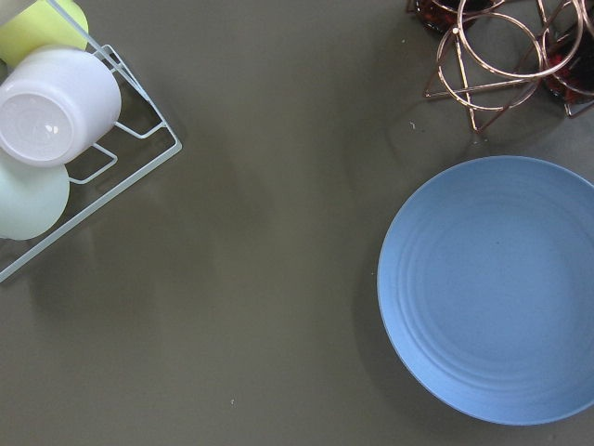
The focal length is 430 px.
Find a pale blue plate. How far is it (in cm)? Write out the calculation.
Position in the image: (485, 273)
Endpoints: (485, 158), (485, 419)
Size in the image = 419 - 158 = 261 px
Physical size ~ 22.5 cm
Depth = focal length * physical size / size in the image = 430 * 22.5 / 261 = 37.1 cm
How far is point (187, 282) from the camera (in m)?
0.412
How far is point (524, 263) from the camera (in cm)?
39.6
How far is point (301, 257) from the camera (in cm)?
41.0
